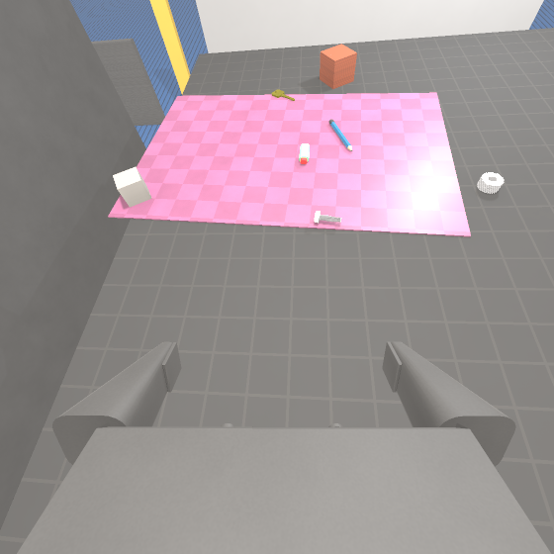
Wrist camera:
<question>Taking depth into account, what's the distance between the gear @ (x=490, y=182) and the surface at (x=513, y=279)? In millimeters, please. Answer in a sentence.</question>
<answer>My estimate is 143 millimetres.</answer>
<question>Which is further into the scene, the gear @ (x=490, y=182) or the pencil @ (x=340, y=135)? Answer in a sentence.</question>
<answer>It's the pencil.</answer>
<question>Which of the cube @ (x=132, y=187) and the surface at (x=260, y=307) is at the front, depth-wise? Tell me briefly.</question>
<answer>Going with the surface at (x=260, y=307).</answer>
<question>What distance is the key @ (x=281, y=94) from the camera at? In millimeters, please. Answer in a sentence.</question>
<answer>That's 573 millimetres.</answer>
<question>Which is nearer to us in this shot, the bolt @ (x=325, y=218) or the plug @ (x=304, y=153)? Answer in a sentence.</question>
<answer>The bolt is closer.</answer>
